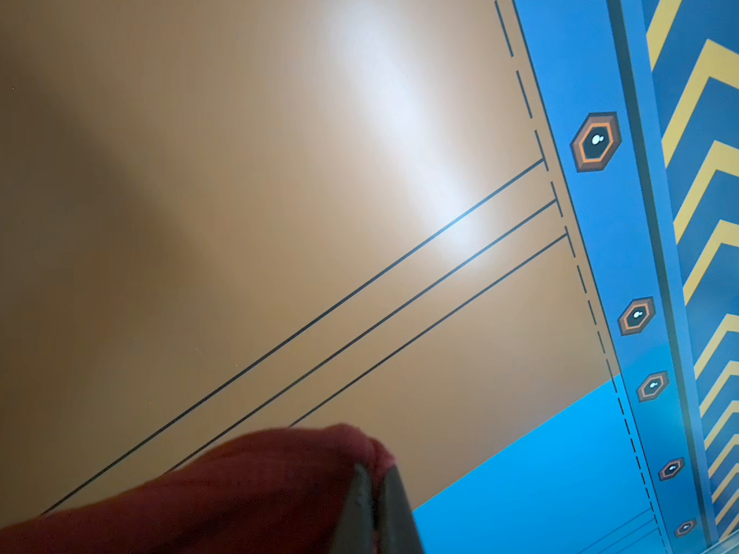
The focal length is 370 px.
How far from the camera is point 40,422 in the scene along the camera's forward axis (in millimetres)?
292

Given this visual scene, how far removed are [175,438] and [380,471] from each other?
0.306 meters

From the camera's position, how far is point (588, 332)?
382 millimetres

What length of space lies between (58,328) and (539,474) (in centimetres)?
52.4

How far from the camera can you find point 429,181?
0.924 ft

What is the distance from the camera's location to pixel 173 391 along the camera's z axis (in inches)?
12.06

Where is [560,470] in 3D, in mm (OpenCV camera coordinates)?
(250, 236, 473)

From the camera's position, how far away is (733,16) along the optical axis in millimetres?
275

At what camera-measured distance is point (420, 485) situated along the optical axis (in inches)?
16.67

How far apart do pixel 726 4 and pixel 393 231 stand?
29.9 centimetres

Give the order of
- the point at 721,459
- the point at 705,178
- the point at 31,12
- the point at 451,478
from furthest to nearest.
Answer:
1. the point at 721,459
2. the point at 451,478
3. the point at 705,178
4. the point at 31,12

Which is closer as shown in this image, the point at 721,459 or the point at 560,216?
the point at 560,216

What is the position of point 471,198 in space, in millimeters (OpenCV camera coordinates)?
(82, -60, 294)

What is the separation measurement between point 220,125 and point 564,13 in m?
0.247

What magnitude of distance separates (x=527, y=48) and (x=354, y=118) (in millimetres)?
133

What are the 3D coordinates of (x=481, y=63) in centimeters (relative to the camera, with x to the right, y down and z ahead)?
(7.9, -14.1, 25.5)

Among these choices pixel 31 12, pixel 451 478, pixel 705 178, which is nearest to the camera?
pixel 31 12

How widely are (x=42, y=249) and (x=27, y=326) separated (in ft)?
0.188

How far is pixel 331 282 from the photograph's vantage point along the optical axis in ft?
0.978

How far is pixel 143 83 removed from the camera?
0.725 ft

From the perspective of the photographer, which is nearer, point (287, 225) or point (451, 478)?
point (287, 225)

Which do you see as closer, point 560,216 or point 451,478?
point 560,216

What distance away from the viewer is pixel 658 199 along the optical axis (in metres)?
0.331
